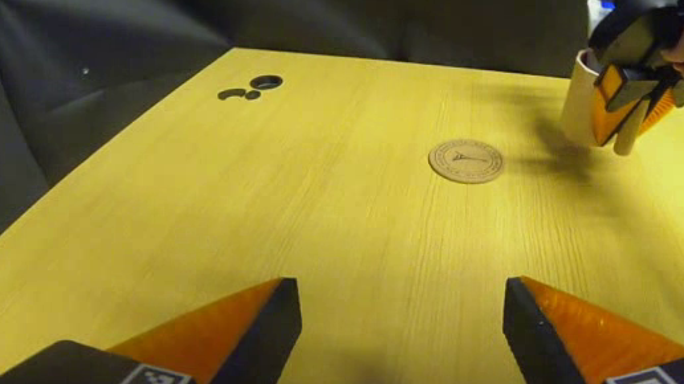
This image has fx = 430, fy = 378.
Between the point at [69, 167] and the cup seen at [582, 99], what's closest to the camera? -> the cup seen at [582, 99]
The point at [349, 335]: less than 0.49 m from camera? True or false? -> true
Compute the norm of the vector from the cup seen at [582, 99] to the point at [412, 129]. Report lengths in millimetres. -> 225 mm
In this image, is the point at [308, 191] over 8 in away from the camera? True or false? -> true
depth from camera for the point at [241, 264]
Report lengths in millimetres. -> 372 mm
